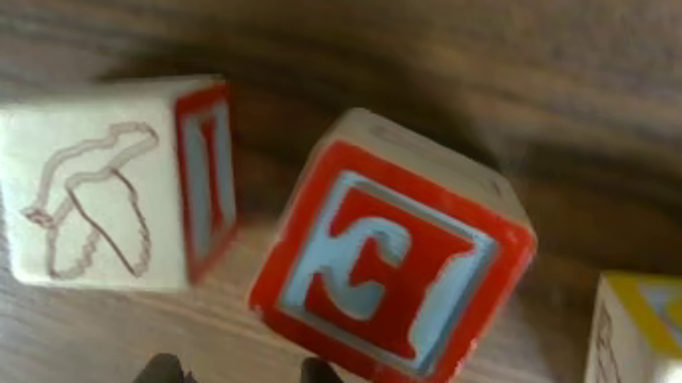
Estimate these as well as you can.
In three-dimensional space, how far apart are the spot at column 387, row 308 and the spot at column 274, row 108 (mm)? Digits only. -> 44
The spot at column 278, row 202 and the spot at column 387, row 308: which is further from the camera? -> spot at column 278, row 202
Estimate how far the spot at column 397, row 184 lies from the spot at column 357, row 252 in the physical scene. Use mm. Digits only. -> 11
